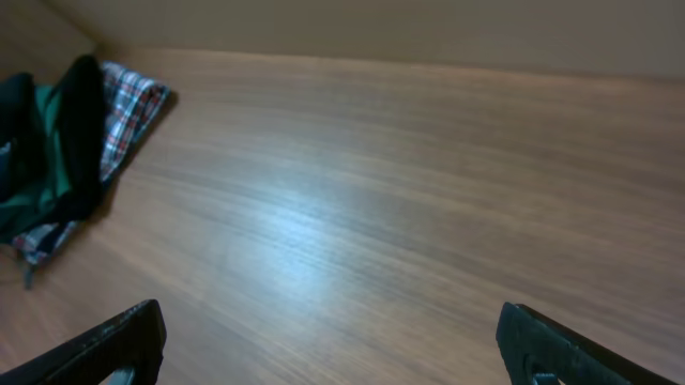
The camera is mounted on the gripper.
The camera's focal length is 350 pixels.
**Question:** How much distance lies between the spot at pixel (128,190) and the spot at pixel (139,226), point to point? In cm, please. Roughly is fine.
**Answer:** approx 8 cm

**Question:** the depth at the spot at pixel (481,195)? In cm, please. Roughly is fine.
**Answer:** Looks like 34 cm.

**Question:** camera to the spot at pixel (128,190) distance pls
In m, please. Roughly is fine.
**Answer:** Estimated at 0.56 m.

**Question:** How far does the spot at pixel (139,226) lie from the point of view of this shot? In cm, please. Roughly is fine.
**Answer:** About 52 cm from the camera.

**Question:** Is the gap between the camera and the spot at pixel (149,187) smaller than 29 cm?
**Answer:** No

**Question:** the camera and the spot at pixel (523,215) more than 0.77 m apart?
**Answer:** No

